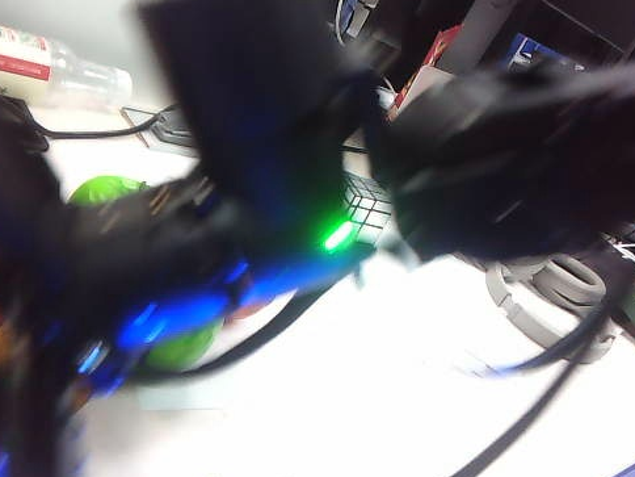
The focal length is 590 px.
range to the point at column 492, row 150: 192 mm
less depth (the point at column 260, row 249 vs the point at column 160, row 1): the point at column 160, row 1
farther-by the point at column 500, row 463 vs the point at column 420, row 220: 261 mm
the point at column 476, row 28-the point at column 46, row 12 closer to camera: the point at column 46, row 12
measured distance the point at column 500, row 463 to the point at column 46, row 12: 597 mm
